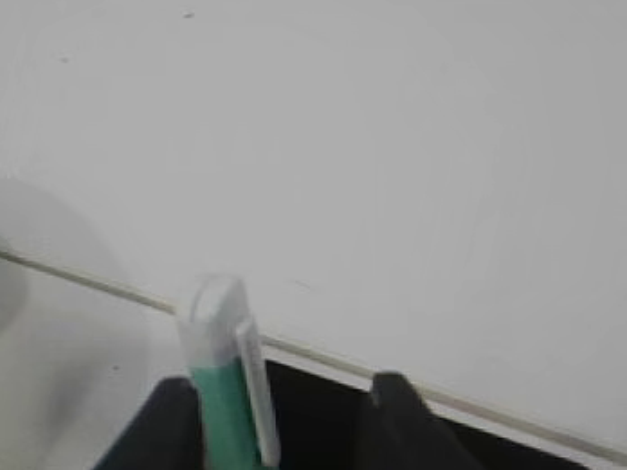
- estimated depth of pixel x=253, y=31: 42.1 cm
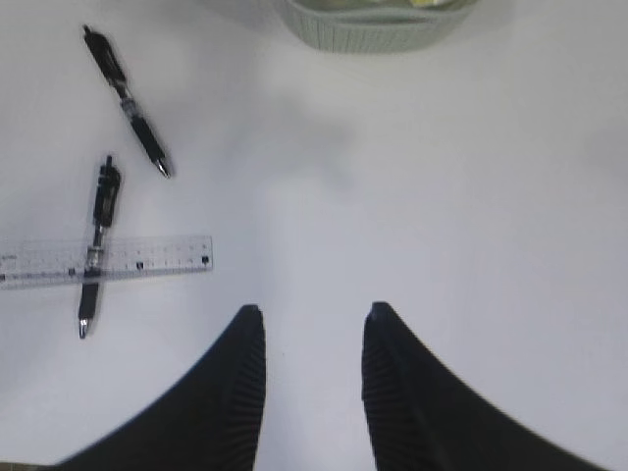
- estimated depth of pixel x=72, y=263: 38.5 cm
